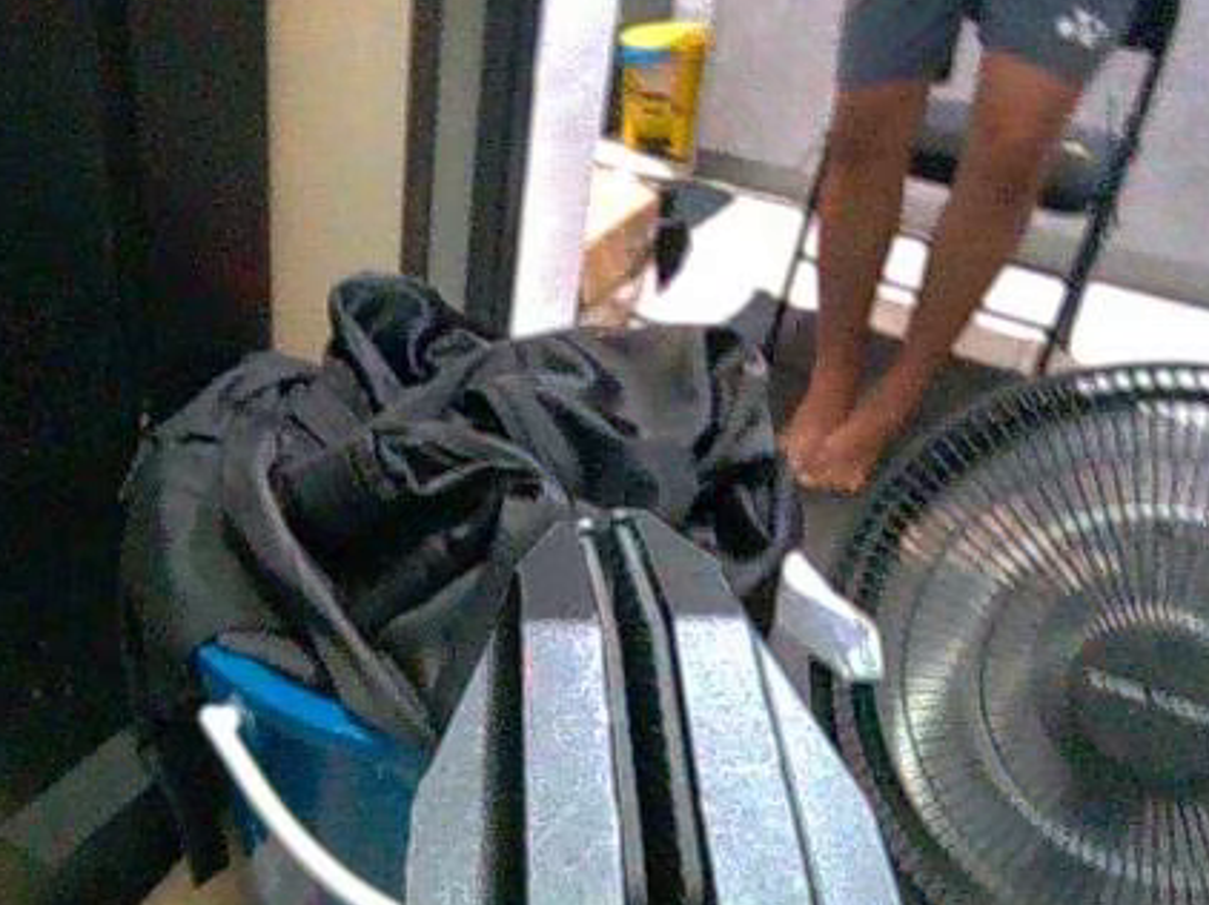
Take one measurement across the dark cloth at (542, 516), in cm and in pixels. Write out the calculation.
Real size ≈ 31.4 cm
Edges: (127, 503), (797, 524)
Apparent size = √((797 - 127)² + (524 - 503)²) = 670 px
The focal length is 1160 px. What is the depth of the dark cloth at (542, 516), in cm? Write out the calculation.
Depth = focal length × real size / apparent size = 1160 × 31.4 / 670 = 54.4 cm
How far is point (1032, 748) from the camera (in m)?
0.582
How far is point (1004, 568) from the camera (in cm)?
59.7
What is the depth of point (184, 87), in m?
0.578
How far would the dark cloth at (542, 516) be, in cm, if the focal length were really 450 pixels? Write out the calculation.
Depth = focal length × real size / apparent size = 450 × 31.4 / 670 = 21.1 cm
